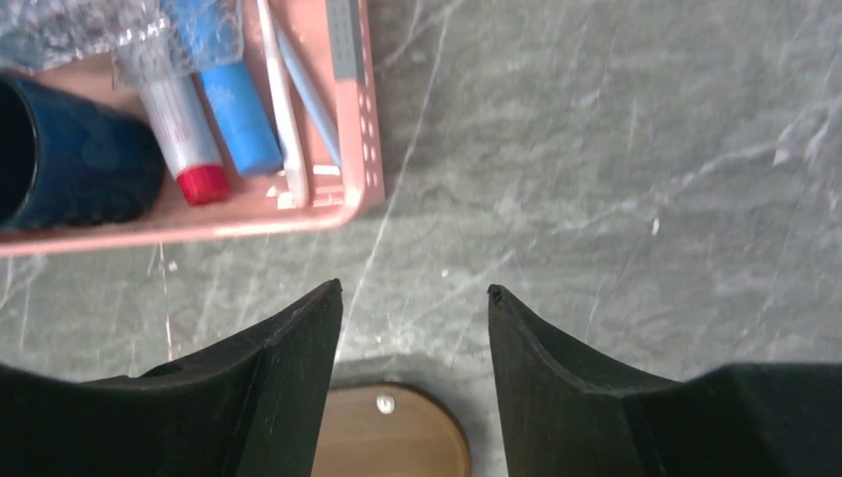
Measure the gap from the fingertips to the white toothbrush. Answer: 18.8cm.
does the gripper need to shift left to line up with the dark-blue mug
Return a boolean. Answer: True
To center the gripper on the tray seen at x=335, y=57, go left or right? Answer: Left.
Is the dark-blue mug beyond where the jaws end up after a 20cm advance along their pointing direction? Return a boolean. Answer: False
sideways offset the red cap vs gripper Answer: Left: 13.8cm.
how far forward must the claw go to be level with the red cap Answer: 11.8cm.
